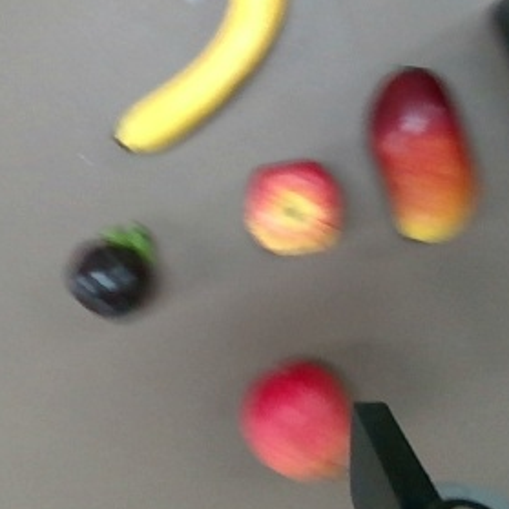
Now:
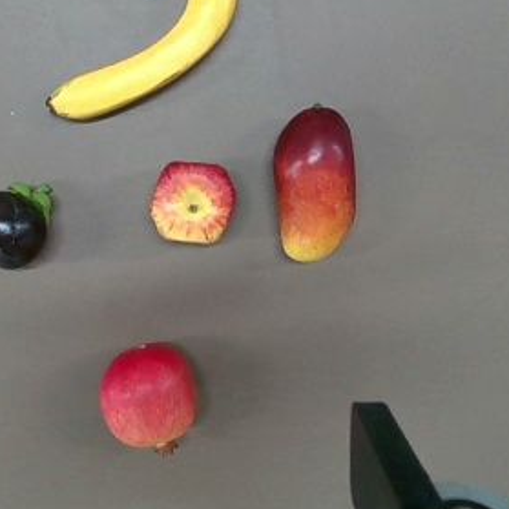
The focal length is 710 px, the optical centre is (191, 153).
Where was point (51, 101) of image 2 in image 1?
[120, 136]
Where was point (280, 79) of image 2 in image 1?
[353, 49]
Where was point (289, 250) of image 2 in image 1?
[409, 232]
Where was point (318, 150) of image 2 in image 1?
[413, 116]
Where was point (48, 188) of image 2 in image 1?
[139, 227]
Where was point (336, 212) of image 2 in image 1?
[451, 179]
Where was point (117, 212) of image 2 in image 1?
[216, 233]
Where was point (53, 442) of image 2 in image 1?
[211, 483]
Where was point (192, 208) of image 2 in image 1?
[291, 213]
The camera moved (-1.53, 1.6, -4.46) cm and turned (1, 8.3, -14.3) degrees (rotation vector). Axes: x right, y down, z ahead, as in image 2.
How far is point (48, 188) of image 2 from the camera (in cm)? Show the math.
Same point in image 1: (139, 227)
Lens distortion: small
Corrected for the turn = (139, 227) rotated by (-1, -8.3, 14.3) degrees = (16, 213)
Shift in x = 16 - 48 = -32 px
Pixels from centre = 16 - 191 = -175 px
Depth = (focal length · move right - pixels from centre · move ahead) / shift = (710 · (-1.53) - (-175) · (-4.46)) / (-32) = (-1086.3 - 780.5) / (-32) = -1866.8 / (-32) = 58.3 cm
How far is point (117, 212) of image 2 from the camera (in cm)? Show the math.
Same point in image 1: (216, 233)
Lens distortion: small
Corrected for the turn = (216, 233) rotated by (-1, -8.3, 14.3) degrees = (91, 237)
Shift in x = 91 - 117 = -26 px
Pixels from centre = 91 - 191 = -100 px
Depth = (focal length · move right - pixels from centre · move ahead) / shift = (710 · (-1.53) - (-100) · (-4.46)) / (-26) = (-1086.3 - 446) / (-26) = -1532.3 / (-26) = 58.9 cm
